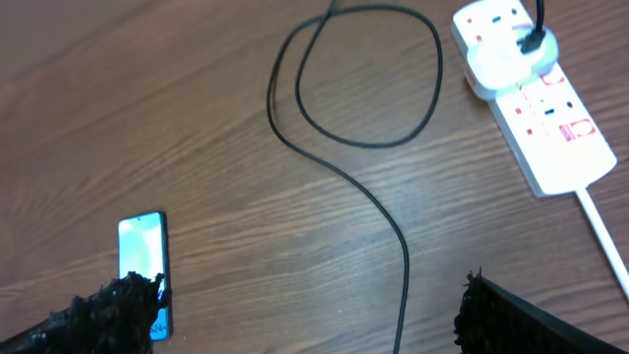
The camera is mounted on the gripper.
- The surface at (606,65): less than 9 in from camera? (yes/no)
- no
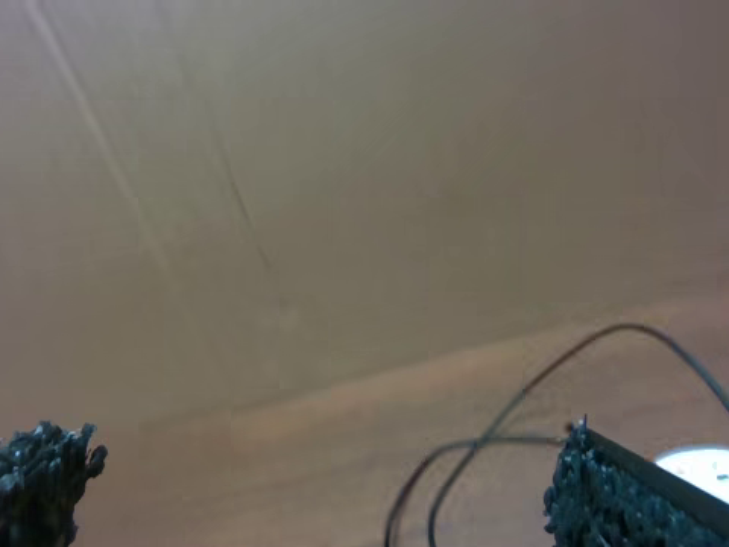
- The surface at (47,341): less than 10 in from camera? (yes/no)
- no
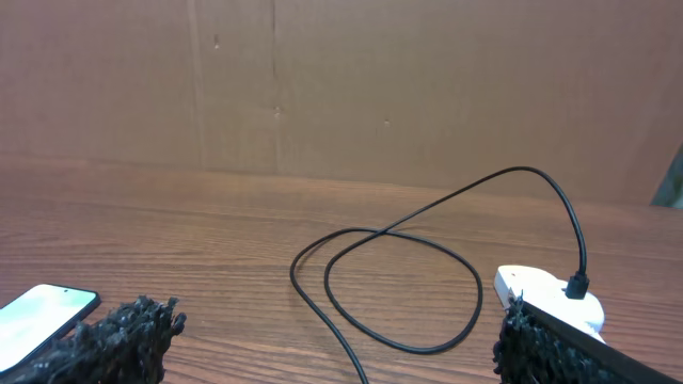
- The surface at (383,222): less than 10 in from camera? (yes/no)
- no
